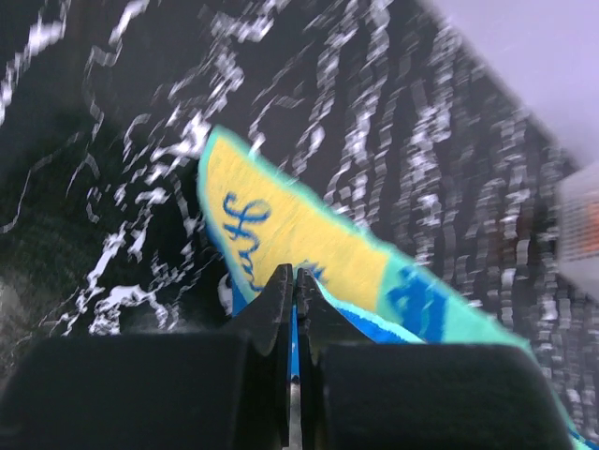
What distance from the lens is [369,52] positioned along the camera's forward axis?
45.7cm

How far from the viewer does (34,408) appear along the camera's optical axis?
0.030 metres

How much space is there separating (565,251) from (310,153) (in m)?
0.529

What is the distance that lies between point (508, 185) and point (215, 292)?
514 mm

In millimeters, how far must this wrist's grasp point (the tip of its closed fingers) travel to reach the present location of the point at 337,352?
109

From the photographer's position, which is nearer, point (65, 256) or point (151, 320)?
point (65, 256)

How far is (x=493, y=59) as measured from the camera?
2.002 feet

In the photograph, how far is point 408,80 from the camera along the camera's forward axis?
1.609 ft

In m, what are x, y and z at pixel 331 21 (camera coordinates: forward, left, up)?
(0.430, -0.037, 0.246)

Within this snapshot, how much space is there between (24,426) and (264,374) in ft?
0.082

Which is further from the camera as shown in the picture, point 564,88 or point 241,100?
point 564,88

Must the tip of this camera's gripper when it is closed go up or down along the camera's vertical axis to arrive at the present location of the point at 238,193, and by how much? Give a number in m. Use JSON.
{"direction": "up", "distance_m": 0.049}

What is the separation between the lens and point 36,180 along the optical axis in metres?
0.243

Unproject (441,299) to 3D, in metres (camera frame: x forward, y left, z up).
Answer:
(0.431, -0.166, -0.084)

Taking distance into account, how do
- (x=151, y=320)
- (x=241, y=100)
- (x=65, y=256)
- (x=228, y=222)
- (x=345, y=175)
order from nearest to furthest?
1. (x=65, y=256)
2. (x=151, y=320)
3. (x=228, y=222)
4. (x=241, y=100)
5. (x=345, y=175)

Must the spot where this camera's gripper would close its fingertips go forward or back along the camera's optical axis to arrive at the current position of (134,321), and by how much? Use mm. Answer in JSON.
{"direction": "forward", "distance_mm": 110}

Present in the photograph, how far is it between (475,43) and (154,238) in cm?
59.9

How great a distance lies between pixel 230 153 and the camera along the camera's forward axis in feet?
1.050

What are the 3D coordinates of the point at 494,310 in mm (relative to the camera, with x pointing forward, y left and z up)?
(501, -268, -114)

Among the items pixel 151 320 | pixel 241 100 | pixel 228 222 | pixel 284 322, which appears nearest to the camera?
pixel 284 322

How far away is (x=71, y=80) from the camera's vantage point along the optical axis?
0.265 m

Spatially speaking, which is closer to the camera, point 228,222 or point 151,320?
point 151,320

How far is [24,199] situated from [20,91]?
7.6 centimetres

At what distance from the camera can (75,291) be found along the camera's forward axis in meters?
0.243

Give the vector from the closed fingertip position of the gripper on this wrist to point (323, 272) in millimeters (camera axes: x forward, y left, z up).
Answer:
(195, -23, -22)

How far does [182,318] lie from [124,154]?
133 millimetres

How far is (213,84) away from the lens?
12.93 inches
